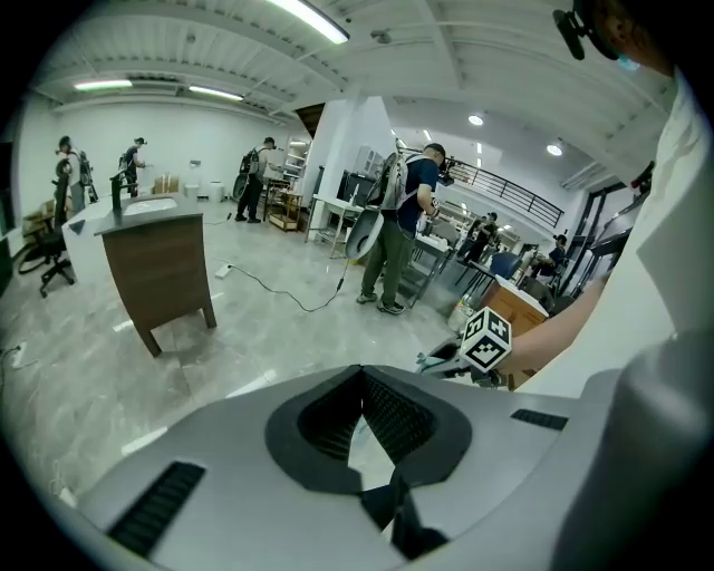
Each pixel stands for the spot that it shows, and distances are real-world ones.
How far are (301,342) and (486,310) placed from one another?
3.559 ft

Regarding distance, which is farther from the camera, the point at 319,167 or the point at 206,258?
the point at 319,167

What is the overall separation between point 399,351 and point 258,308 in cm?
117.4

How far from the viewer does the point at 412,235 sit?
4.178 ft

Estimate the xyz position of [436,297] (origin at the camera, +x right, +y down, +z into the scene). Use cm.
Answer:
(102.9, 17.4, 210.8)

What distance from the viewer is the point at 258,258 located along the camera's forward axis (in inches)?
70.59

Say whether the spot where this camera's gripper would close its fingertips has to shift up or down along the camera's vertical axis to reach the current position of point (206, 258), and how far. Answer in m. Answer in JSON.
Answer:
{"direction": "up", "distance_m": 0.334}

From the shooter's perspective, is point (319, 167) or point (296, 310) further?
point (319, 167)

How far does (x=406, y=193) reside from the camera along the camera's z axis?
1129mm

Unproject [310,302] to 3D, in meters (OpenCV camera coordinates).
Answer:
(-0.429, 0.168, 1.466)

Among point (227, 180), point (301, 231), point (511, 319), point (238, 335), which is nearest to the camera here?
point (238, 335)

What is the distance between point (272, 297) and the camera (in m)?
1.353

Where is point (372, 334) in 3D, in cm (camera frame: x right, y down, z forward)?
(11.1, 41.9, 137.5)

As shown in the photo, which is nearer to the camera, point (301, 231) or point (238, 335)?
point (238, 335)

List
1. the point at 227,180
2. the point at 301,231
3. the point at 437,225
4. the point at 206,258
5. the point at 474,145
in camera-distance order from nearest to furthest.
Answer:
the point at 206,258 → the point at 437,225 → the point at 301,231 → the point at 227,180 → the point at 474,145

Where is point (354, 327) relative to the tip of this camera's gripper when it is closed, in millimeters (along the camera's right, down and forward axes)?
(-46, 309, 1269)

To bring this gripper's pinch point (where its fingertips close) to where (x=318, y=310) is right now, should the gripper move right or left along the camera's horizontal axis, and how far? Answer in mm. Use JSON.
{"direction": "left", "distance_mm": 353}

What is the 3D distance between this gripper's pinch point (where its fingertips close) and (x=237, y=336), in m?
1.174

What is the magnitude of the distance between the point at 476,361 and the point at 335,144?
3117 millimetres

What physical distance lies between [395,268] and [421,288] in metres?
0.791

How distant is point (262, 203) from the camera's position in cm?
371.2

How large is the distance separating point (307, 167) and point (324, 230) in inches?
57.02

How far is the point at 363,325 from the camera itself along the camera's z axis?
1437mm

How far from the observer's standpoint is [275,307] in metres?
1.268

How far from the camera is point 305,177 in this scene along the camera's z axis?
295.8 cm

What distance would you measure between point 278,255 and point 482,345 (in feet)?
7.173

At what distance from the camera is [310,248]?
99.11 inches
